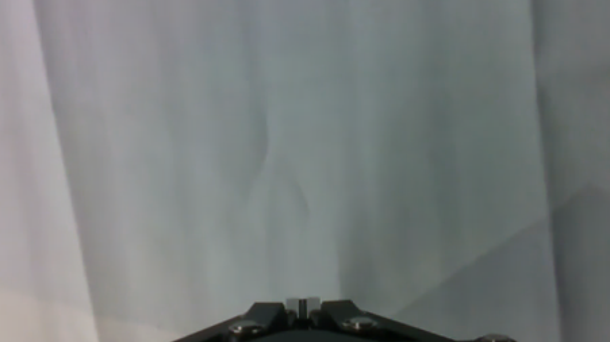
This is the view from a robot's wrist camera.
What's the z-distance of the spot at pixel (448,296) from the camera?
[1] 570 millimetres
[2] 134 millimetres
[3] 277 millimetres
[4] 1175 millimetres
3

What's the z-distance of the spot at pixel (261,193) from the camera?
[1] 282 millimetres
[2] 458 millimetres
1

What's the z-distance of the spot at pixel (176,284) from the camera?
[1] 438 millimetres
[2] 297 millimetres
2

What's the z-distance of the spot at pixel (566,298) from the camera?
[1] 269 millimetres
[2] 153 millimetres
1

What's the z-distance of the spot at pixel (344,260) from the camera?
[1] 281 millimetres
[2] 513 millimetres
1

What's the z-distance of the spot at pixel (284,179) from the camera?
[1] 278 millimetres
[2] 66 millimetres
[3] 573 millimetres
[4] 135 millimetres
1

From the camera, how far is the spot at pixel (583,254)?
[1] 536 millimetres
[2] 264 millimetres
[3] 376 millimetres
2

